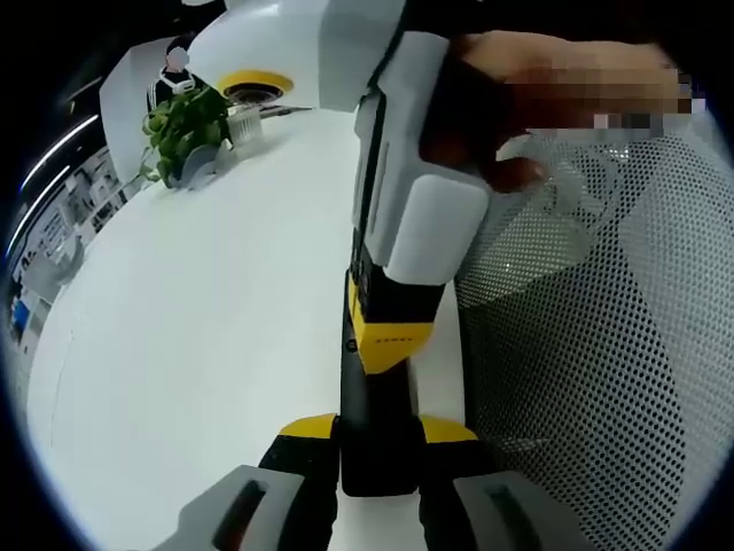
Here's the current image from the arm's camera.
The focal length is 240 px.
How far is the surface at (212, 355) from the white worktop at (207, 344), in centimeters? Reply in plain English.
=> Straight line: 1.3 centimeters.
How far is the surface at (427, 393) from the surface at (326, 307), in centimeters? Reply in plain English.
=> Straight line: 9.4 centimeters.
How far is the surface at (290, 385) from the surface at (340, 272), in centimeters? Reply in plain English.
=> Straight line: 9.9 centimeters.
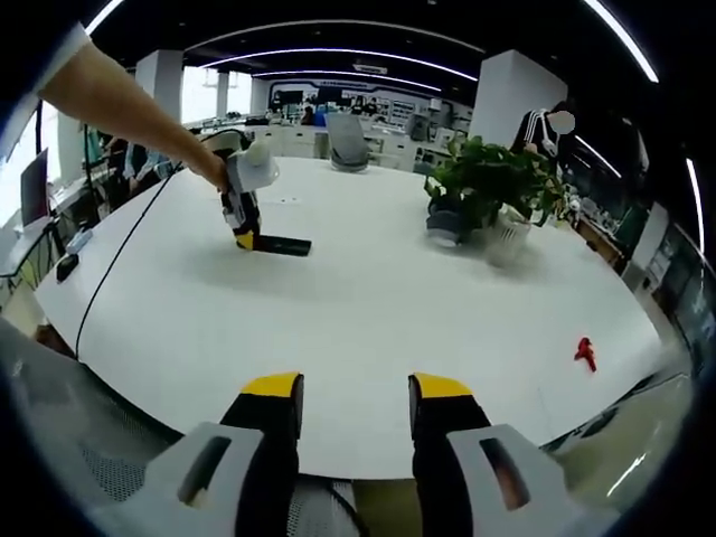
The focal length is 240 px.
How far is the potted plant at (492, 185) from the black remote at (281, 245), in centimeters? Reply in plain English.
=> Straight line: 49.4 centimeters.
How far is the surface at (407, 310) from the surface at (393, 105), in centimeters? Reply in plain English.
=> Straight line: 573.3 centimeters.
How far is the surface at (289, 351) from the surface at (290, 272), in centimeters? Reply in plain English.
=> Straight line: 15.6 centimeters.
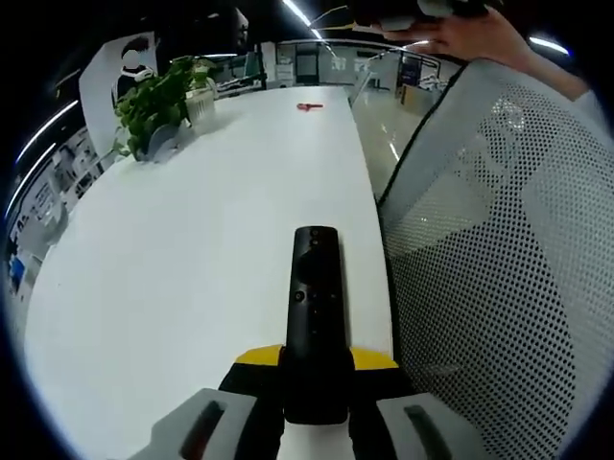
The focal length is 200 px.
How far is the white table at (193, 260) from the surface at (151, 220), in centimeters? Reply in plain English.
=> Straight line: 13.5 centimeters.
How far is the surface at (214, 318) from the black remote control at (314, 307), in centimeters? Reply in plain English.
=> Straight line: 8.5 centimeters.
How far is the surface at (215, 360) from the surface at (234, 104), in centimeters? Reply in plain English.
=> Straight line: 104.7 centimeters.
